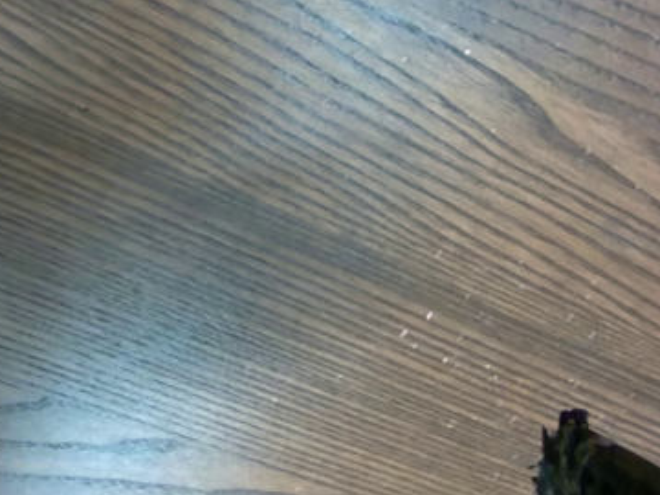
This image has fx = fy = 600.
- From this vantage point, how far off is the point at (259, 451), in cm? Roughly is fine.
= 22
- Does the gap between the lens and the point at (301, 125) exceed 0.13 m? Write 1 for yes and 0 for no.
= 1
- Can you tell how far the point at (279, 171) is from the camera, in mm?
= 183
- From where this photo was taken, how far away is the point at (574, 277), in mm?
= 220
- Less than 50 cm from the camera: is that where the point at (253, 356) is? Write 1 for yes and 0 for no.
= 1
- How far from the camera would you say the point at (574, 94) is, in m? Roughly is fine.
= 0.20
